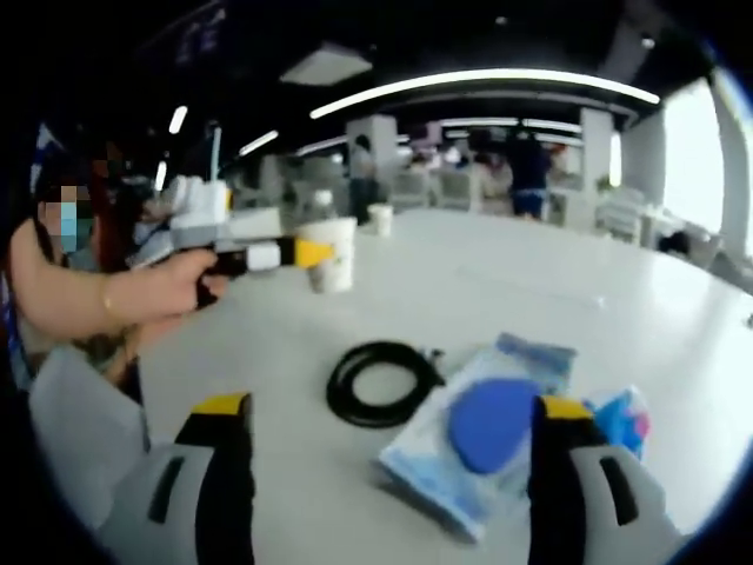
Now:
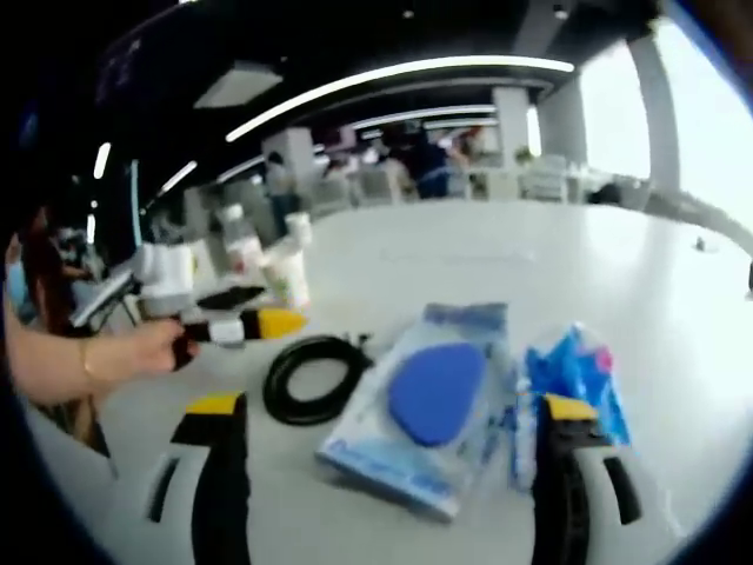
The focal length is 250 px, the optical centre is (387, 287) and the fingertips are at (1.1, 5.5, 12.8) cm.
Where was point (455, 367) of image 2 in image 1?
[516, 404]
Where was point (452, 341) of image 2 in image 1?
[518, 377]
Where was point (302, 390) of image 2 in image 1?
[369, 392]
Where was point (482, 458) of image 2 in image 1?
[518, 493]
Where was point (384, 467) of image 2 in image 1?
[431, 483]
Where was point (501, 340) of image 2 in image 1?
[563, 387]
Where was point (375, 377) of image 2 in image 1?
[442, 396]
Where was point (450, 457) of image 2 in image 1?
[490, 486]
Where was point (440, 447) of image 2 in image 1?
[485, 476]
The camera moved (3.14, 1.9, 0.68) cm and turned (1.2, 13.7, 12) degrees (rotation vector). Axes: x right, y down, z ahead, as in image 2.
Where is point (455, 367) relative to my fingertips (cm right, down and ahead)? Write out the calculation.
In image 1: (516, 404)
Lens distortion: too large to triangulate
Depth ≈ 21.1 cm
Right of the camera ≈ 6.2 cm
Down from the camera ≈ 7.3 cm
Offset = (right, down, depth) − fingertips = (6.2, 7.3, 21.1) − (1.1, 5.5, 12.8) = (5.1, 1.8, 8.3) cm
Between the fingers? no
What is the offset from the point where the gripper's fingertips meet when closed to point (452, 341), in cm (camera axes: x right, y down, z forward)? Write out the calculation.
In image 1: (518, 377)
Lens distortion: too large to triangulate
Depth ≈ 24.8 cm
Right of the camera ≈ 6.7 cm
Down from the camera ≈ 5.6 cm
Offset = (right, down, depth) − fingertips = (6.7, 5.6, 24.8) − (1.1, 5.5, 12.8) = (5.6, 0.1, 12.0) cm
Between the fingers? no
